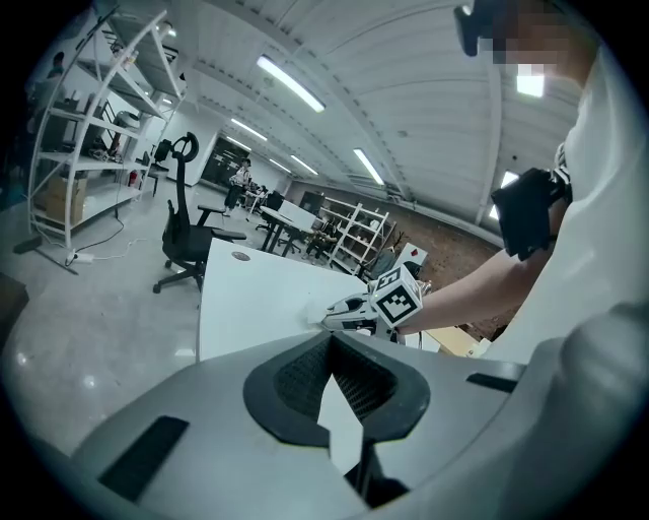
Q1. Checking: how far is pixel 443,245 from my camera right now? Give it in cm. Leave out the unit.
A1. 326.0

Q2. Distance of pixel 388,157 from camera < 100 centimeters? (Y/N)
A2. N.

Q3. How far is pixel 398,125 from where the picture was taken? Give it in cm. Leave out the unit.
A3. 181.5

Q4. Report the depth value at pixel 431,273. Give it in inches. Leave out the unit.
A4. 130.6

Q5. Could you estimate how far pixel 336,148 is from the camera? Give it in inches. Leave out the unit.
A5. 139.3

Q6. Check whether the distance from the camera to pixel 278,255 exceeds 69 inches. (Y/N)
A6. Y.

